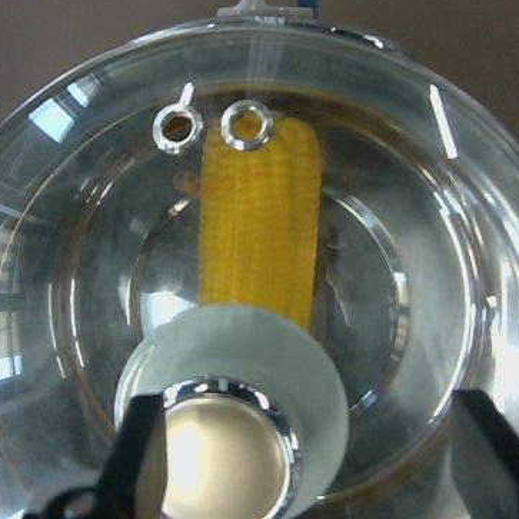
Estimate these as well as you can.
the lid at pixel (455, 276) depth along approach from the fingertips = 11.5 cm.
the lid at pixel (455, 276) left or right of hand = Right.
